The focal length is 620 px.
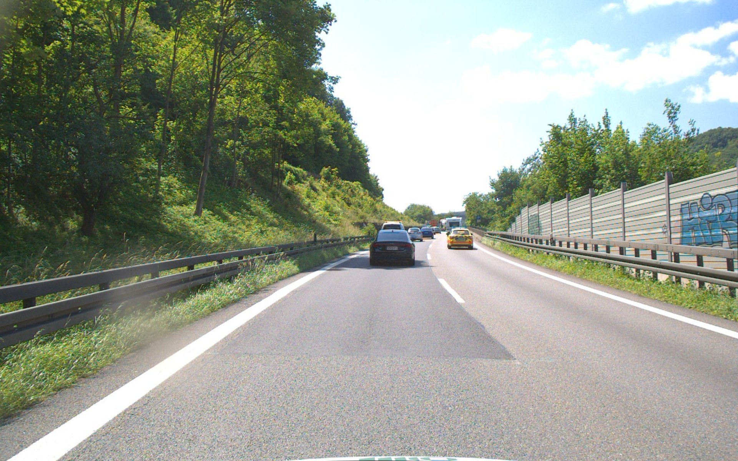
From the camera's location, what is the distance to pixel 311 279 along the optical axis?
59.9ft

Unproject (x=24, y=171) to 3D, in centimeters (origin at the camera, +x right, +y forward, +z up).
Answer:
(-1259, 2228, 190)

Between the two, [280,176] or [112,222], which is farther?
[280,176]

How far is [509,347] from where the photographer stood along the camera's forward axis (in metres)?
8.06

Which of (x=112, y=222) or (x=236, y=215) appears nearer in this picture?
(x=112, y=222)

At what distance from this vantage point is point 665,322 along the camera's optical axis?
10.8 metres

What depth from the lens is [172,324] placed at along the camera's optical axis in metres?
9.05

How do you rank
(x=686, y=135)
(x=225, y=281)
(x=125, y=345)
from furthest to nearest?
(x=686, y=135) > (x=225, y=281) > (x=125, y=345)

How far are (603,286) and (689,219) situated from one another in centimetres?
309

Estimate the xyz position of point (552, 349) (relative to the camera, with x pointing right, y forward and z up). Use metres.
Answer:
(2.34, 8.18, -1.55)

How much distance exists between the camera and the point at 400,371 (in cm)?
670

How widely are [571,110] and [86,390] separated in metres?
35.0

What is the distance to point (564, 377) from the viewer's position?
658 centimetres

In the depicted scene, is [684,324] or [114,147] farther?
[114,147]

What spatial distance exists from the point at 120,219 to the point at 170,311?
19.8 m

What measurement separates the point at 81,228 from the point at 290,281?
39.3 ft

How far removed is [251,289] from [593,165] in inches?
1043

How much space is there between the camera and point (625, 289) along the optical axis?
16828 mm

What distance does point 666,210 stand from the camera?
19514 mm

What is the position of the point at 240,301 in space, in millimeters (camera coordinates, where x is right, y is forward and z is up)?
(-2762, 12762, -1461)

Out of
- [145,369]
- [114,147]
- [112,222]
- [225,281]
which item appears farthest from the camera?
[112,222]

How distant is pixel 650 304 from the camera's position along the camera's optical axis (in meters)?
13.7

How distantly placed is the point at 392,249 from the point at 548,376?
1748cm
